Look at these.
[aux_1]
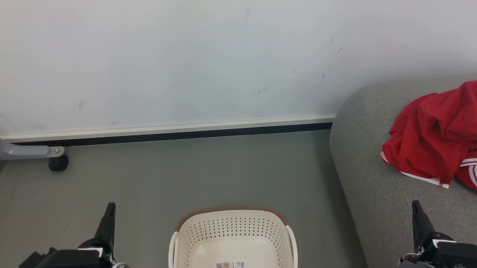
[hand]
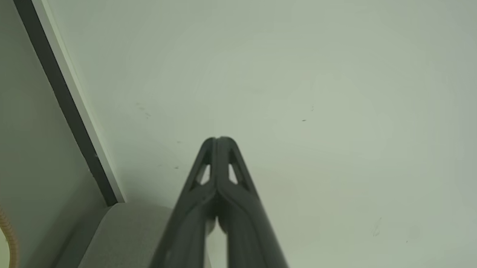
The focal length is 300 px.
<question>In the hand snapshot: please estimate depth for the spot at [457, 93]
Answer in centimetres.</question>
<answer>I'd estimate 61.9 cm.</answer>
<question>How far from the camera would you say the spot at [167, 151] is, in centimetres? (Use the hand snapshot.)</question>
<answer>Its depth is about 73.6 cm.</answer>
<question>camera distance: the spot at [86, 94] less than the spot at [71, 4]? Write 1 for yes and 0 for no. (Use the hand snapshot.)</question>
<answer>0</answer>
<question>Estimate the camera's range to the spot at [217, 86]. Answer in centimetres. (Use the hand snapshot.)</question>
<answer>Around 64.0 cm.</answer>
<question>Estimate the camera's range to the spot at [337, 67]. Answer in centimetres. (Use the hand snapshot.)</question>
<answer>61.6 cm from the camera.</answer>
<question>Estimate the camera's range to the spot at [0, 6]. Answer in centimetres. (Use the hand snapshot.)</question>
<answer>Depth: 51.7 cm.</answer>
